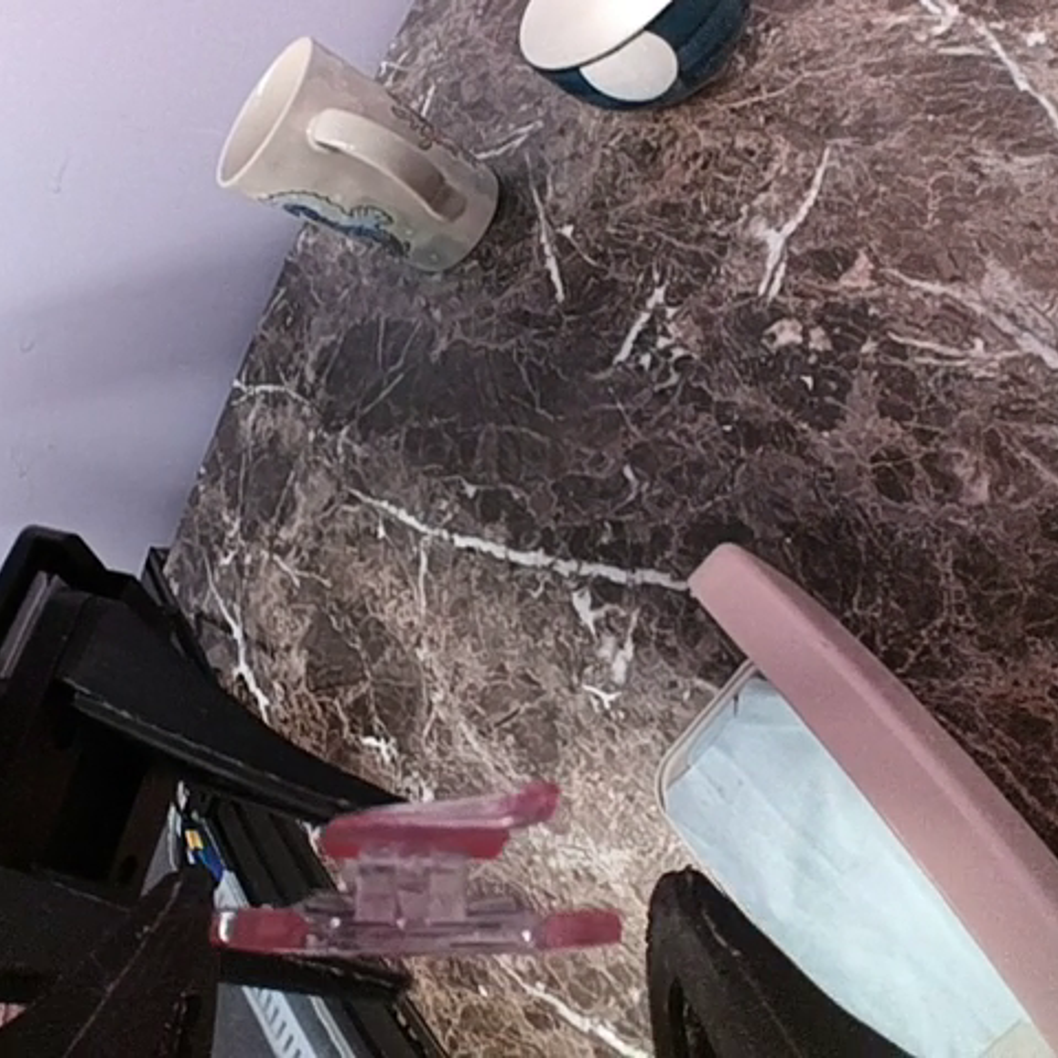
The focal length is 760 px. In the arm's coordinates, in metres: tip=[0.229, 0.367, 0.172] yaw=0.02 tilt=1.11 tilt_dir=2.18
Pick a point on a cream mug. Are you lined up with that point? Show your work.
Cream mug: at (325, 148)
Going straight down, the gripper lands at: (518, 904)
Offset right in the image ≈ -0.129 m
Offset up in the image ≈ 0.308 m
Image right, in the arm's axes = (cos(yaw), sin(yaw)) = (cos(0.02), sin(0.02)) = (1.000, 0.020)
Image up, in the arm's axes = (-sin(yaw), cos(yaw)) = (-0.020, 1.000)
Move = offset right × image right + offset up × image up = -0.129 × (1.000, 0.020) + 0.308 × (-0.020, 1.000) = (-0.135, 0.305) m
New position = tip + move = (0.229, 0.367) + (-0.135, 0.305) = (0.094, 0.672) m
Distance to move = √((-0.135)² + 0.305²) = 0.334 m
Lined up (within 0.02 m)? 0.334 ≥ 0.02, so no
